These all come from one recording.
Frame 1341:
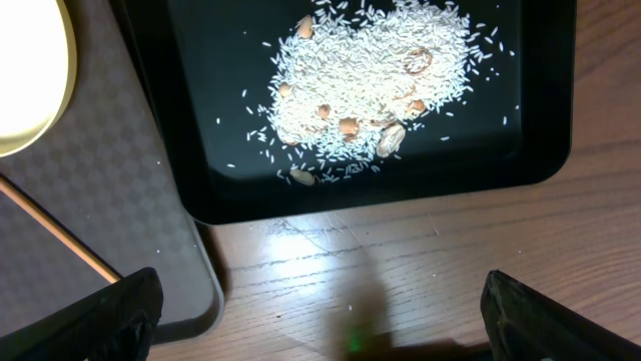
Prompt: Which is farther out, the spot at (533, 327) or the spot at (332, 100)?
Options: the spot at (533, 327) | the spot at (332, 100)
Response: the spot at (332, 100)

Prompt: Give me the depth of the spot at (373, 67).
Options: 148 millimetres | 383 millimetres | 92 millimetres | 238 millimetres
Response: 238 millimetres

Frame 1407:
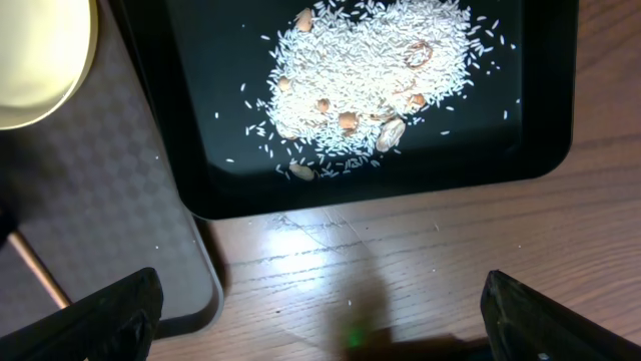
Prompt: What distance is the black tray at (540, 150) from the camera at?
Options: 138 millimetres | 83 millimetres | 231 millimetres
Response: 231 millimetres

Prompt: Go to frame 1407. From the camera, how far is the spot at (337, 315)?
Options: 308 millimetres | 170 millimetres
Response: 308 millimetres

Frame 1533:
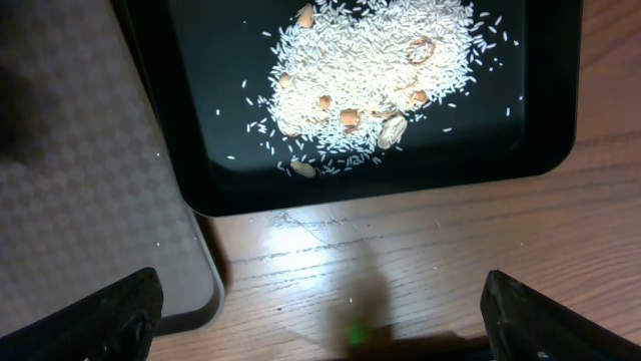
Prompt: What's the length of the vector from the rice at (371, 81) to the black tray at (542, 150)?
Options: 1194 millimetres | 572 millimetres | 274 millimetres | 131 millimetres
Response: 131 millimetres

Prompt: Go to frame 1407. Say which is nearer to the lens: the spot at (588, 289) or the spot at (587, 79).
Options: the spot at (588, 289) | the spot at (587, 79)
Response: the spot at (587, 79)

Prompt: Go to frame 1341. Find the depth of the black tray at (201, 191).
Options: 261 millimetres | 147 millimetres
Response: 261 millimetres

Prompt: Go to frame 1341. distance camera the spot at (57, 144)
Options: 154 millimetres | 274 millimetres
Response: 274 millimetres

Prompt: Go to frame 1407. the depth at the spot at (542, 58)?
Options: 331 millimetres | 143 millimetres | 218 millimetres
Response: 218 millimetres

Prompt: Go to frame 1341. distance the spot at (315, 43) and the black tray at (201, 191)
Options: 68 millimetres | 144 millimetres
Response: 144 millimetres

